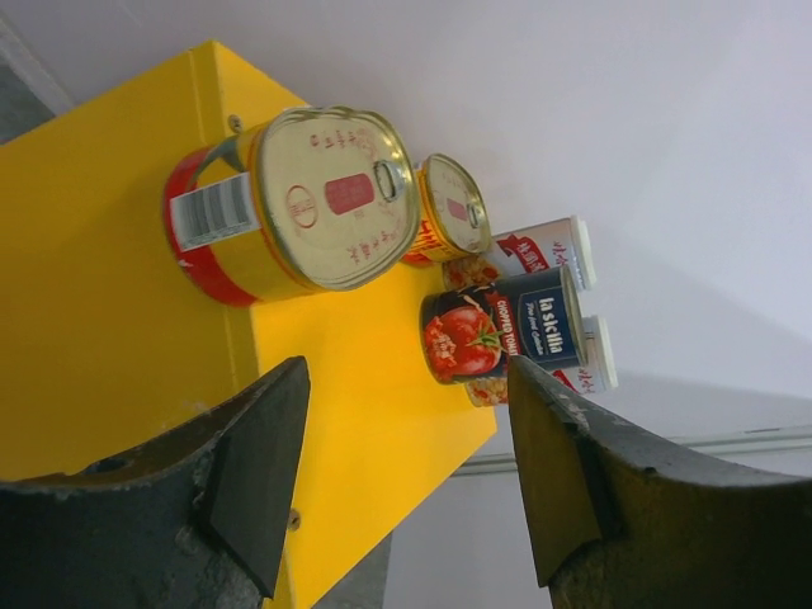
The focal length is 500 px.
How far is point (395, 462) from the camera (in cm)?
28.5
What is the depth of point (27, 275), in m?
0.249
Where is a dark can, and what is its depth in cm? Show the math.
Position in the image: (475, 326)
Edges: (424, 345), (580, 314)
Size in pixels = √((580 − 424)² + (345 − 314)²) = 159 px
Physical size ≈ 10.9 cm
Depth = focal length × physical size ÷ size in pixels = 500 × 10.9 ÷ 159 = 34.3 cm
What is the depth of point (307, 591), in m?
0.195
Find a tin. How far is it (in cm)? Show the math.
Position in the image: (300, 206)
Edges: (277, 117), (305, 293)
Size in pixels = √((305 − 277)² + (293 − 117)²) = 178 px
Physical size ≈ 5.9 cm
Depth = focal length × physical size ÷ size in pixels = 500 × 5.9 ÷ 178 = 16.6 cm
